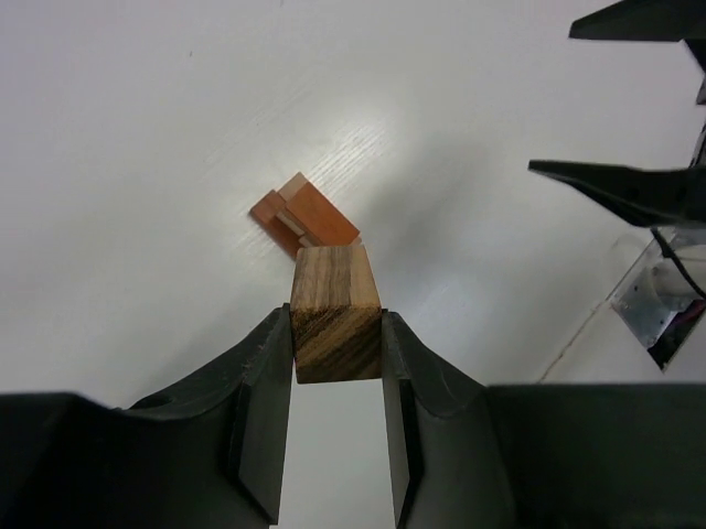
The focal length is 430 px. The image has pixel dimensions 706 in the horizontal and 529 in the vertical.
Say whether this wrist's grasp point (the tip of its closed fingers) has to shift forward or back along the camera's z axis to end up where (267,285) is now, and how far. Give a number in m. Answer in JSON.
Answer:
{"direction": "forward", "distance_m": 0.259}

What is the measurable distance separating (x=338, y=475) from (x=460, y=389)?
39.5 cm

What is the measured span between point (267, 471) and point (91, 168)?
36.0 centimetres

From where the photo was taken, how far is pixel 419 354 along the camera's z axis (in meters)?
0.10

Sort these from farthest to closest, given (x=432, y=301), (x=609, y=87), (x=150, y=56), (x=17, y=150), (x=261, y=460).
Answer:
(x=609, y=87)
(x=432, y=301)
(x=150, y=56)
(x=17, y=150)
(x=261, y=460)

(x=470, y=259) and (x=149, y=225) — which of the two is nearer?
(x=149, y=225)

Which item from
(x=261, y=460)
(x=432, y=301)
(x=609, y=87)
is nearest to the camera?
(x=261, y=460)

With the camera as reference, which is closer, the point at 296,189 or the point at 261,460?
the point at 261,460

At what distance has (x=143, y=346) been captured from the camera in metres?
0.38

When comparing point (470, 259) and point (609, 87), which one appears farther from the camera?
point (609, 87)

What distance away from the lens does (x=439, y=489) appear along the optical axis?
62mm

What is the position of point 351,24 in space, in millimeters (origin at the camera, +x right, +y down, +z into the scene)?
(-6, -245, 437)

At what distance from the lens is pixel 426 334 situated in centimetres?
45.5

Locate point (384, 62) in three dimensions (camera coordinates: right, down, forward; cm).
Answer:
(2.8, -21.1, 44.7)

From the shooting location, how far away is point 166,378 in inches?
14.97

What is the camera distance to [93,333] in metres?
0.36

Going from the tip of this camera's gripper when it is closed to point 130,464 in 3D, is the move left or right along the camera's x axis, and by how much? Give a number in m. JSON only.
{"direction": "left", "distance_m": 0.019}

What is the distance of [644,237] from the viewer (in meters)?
0.55

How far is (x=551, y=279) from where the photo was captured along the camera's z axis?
50.3cm

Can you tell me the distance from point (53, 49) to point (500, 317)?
49.5 centimetres

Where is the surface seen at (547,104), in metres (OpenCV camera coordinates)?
(0.225, -0.190, 0.506)

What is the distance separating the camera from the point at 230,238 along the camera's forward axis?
1.308 ft

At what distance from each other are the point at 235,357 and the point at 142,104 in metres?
0.36

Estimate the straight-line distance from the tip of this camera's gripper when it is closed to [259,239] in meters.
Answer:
0.27

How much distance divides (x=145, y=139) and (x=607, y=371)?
0.56 metres

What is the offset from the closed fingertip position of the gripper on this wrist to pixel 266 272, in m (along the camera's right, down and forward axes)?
(-0.079, -0.011, 0.258)

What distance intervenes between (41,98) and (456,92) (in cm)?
39.2
